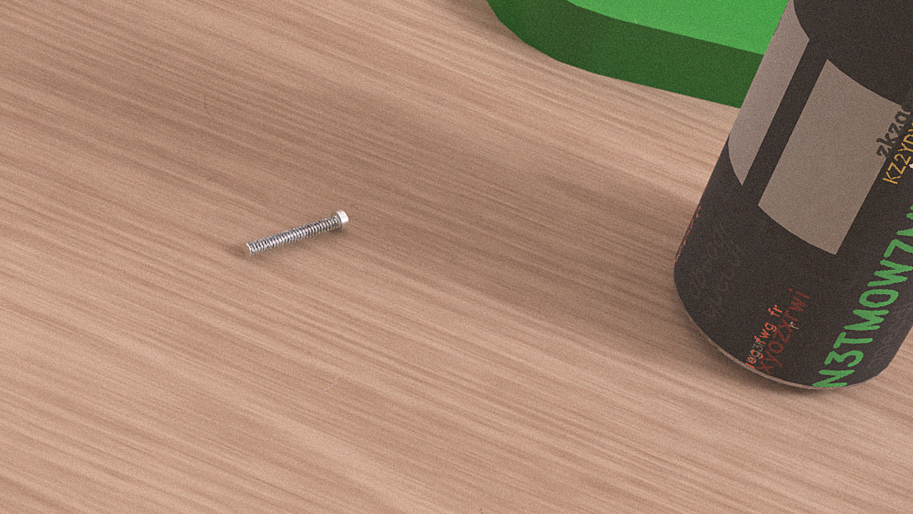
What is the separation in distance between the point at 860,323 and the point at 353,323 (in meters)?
0.104

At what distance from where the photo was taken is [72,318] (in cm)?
34.5

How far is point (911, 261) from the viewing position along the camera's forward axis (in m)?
0.351

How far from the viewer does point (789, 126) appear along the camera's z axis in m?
0.342

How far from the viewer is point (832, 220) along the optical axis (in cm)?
34.5

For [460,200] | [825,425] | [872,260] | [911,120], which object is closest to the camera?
[911,120]

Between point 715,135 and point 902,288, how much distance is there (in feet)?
0.309

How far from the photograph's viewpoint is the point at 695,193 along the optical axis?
0.421 meters

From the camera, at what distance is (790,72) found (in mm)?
340

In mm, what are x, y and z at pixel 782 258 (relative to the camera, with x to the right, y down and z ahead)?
(66, 0, 356)

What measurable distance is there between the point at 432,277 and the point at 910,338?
0.368ft

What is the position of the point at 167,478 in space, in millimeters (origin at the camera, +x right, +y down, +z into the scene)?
(-53, 41, 323)

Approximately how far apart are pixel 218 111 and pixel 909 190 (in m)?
0.156

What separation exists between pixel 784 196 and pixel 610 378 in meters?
0.054

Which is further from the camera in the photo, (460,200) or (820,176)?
(460,200)

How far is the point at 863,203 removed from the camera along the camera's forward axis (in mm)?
340

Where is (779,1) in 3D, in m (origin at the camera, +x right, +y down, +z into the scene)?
(0.089, -0.071, 0.487)

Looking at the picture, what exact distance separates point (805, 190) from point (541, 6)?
11.8 centimetres

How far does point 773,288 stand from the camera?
0.360 m

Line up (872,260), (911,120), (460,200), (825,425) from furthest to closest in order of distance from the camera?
1. (460,200)
2. (825,425)
3. (872,260)
4. (911,120)

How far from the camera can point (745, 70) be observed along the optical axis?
443mm

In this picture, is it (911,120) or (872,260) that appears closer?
(911,120)
